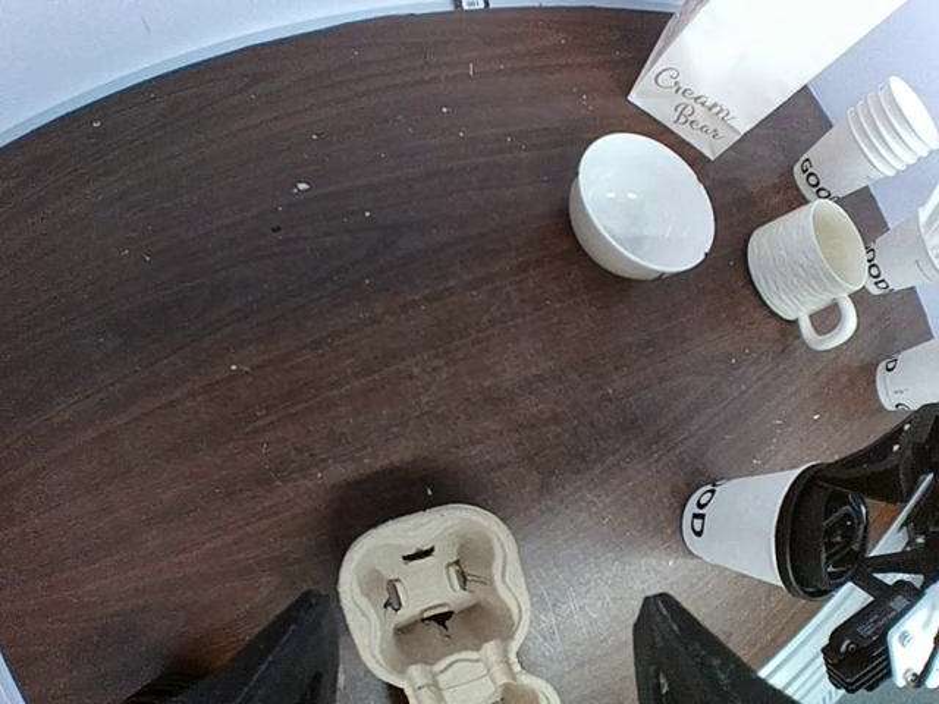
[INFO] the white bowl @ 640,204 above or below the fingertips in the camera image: above
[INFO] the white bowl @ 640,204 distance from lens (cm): 38.1
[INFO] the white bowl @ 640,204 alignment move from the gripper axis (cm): right: 12.6, then up: 5.2
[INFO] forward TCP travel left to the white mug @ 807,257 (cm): 30.4
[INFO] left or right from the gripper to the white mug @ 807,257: right
